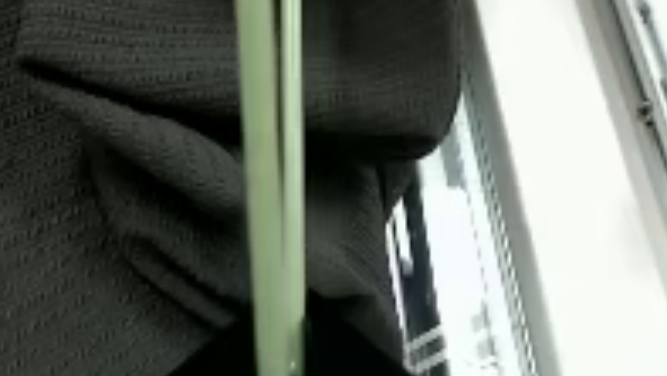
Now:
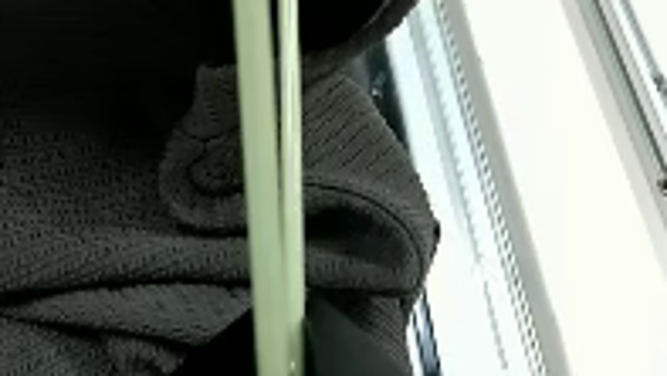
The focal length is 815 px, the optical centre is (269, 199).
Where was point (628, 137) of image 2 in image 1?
[615, 64]
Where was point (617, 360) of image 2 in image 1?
[586, 271]
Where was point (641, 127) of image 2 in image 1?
[629, 54]
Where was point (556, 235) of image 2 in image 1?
[537, 153]
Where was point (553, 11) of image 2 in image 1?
out of view
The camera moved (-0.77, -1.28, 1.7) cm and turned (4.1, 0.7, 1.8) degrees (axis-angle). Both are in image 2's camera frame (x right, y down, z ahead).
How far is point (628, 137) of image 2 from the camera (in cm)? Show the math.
Match in image 1: (615, 64)
Lens distortion: small
Corrected for the turn = (615, 64) rotated by (-4.1, -0.7, -1.8) degrees = (597, 113)
Shift in x = 597 - 628 = -31 px
Pixels from centre = 597 - 269 = 328 px
Depth = (focal length × move right - pixels from centre × move ahead) / shift = (815 × (-0.77) - 328 × 1.7) / (-31) = (-627.55 - 557.6) / (-31) = -1185.15 / (-31) = 38.2 cm
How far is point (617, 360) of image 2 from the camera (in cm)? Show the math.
Match in image 1: (586, 271)
Lens distortion: small
Corrected for the turn = (586, 271) rotated by (-4.1, -0.7, -1.8) degrees = (580, 320)
Shift in y = 320 - 360 = -40 px
Pixels from centre = 320 - 199 = 121 px
Depth = (focal length × move down - pixels from centre × move ahead) / shift = (815 × (-1.28) - 121 × 1.7) / (-40) = (-1043.2 - 205.7) / (-40) = -1248.9 / (-40) = 31.2 cm
